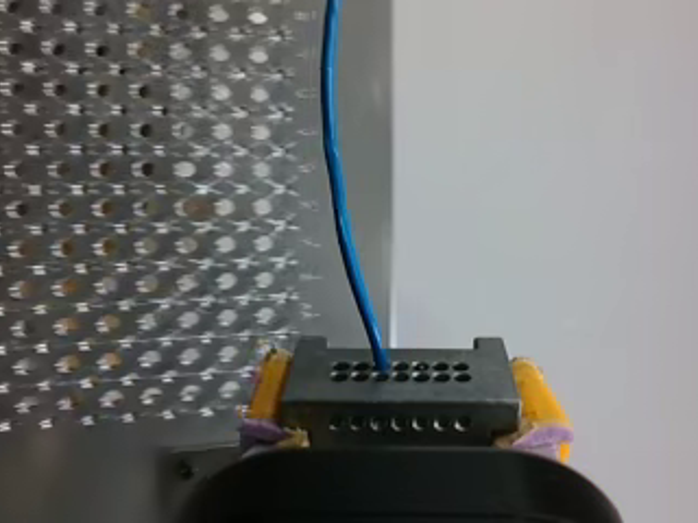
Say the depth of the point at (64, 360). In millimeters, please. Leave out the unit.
350
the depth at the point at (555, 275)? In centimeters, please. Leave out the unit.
39.1
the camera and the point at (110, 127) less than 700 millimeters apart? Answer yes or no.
yes
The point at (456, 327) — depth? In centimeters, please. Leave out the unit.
38.4
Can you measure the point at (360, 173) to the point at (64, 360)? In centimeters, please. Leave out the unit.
18.4
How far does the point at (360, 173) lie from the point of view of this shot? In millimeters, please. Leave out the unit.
369
